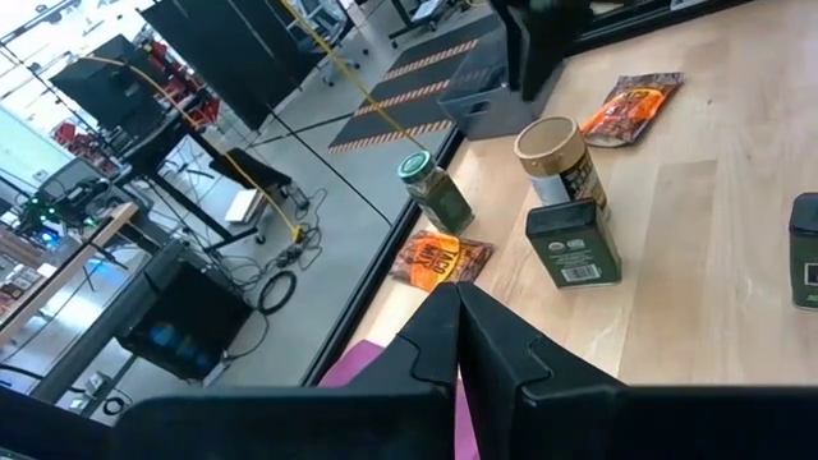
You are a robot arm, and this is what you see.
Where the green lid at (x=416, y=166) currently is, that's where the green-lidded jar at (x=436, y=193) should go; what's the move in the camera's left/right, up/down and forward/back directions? Left by 2.4 centimeters, up by 3.0 centimeters, back by 1.1 centimeters.
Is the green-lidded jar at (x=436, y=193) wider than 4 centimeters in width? Yes.
